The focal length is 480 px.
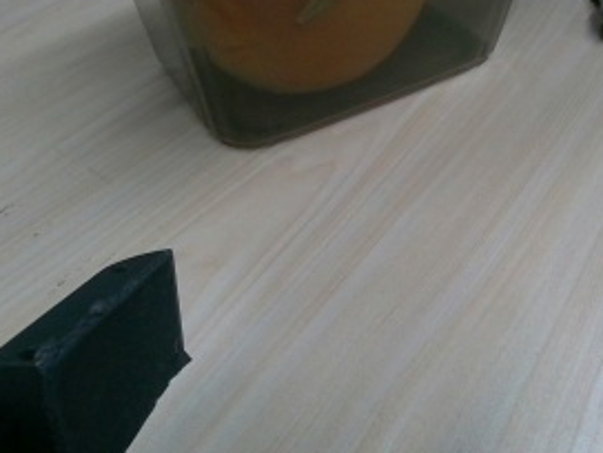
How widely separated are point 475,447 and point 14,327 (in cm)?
18.4

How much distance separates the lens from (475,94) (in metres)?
0.28

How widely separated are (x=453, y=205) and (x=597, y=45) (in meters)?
0.19

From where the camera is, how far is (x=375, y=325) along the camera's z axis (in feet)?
0.63

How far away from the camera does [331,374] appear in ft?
0.59

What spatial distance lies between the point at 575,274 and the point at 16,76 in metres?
0.34

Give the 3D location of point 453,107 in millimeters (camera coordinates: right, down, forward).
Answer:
(90, -70, 276)

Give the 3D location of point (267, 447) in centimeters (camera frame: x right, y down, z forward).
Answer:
(-1.1, 7.6, 16.5)

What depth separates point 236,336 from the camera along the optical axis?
194 mm

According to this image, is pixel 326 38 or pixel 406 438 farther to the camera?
pixel 326 38

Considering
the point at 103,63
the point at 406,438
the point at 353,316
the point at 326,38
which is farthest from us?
the point at 103,63

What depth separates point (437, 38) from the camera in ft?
0.87

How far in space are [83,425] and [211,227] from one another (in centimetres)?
16.9

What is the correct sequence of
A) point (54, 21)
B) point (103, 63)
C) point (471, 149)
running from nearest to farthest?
point (471, 149) < point (103, 63) < point (54, 21)

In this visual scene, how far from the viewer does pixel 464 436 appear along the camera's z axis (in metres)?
0.16

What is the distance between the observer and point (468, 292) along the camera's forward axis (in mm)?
197

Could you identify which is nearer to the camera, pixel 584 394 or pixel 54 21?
pixel 584 394

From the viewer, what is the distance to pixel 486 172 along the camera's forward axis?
0.790ft

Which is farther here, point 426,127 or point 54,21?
point 54,21

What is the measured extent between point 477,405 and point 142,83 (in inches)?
10.41

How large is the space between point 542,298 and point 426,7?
0.514 ft

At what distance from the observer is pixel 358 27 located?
0.23 metres

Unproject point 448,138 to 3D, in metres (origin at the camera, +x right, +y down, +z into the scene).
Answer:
(0.082, -0.048, 0.258)
